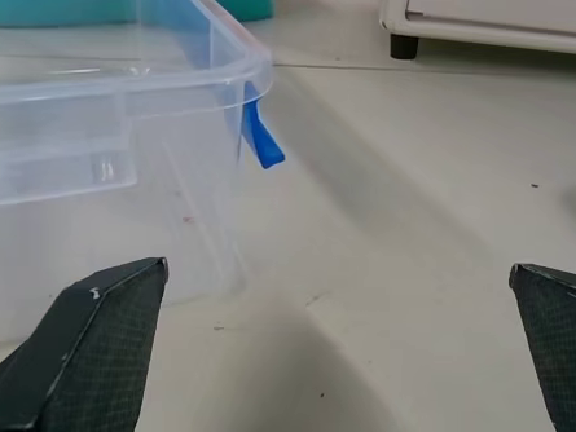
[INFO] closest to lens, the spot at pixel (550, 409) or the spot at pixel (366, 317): the spot at pixel (550, 409)
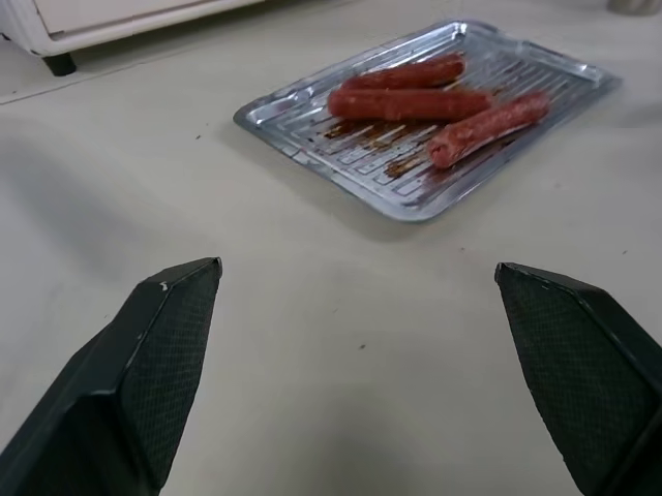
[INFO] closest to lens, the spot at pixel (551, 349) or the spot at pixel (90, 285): the spot at pixel (551, 349)
